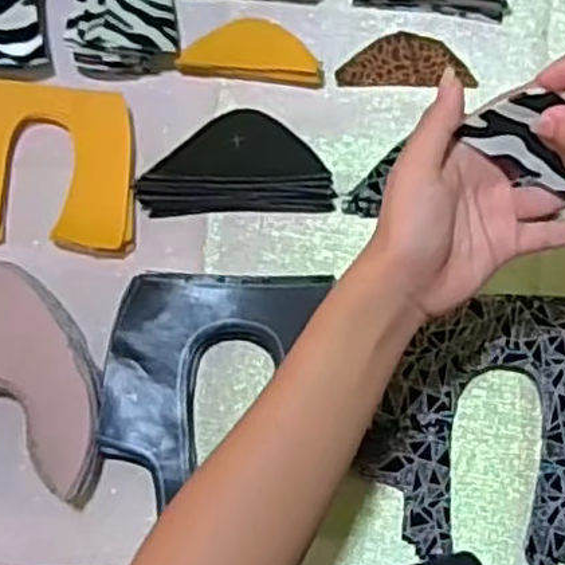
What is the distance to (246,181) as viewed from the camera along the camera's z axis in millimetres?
642

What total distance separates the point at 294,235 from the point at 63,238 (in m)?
0.18

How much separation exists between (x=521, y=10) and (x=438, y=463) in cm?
37.4

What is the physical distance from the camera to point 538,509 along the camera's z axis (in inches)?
21.82

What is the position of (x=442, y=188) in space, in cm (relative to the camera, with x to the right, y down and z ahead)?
(7.6, -4.3, 39.1)

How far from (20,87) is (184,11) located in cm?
14.3

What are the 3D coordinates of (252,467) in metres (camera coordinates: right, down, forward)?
(-0.014, 0.089, 0.392)

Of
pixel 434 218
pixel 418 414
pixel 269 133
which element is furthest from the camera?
pixel 269 133

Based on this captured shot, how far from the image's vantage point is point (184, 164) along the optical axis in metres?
0.65

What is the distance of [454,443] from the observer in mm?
588

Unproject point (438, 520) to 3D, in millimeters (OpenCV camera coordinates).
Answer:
(111, 170, 566)

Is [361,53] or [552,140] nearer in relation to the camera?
[552,140]

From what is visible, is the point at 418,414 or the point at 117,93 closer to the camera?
the point at 418,414

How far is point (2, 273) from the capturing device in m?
0.64

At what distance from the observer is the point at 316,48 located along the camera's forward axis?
69.5 cm

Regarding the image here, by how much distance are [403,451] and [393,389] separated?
4.6 centimetres

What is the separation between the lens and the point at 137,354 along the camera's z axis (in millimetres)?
622

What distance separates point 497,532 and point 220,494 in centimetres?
26.8

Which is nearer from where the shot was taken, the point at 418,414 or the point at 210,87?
the point at 418,414

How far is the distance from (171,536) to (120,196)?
351 millimetres

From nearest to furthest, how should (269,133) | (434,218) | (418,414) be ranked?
(434,218) → (418,414) → (269,133)

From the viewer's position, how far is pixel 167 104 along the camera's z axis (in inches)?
28.14

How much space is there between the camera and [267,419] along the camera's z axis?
0.40 meters
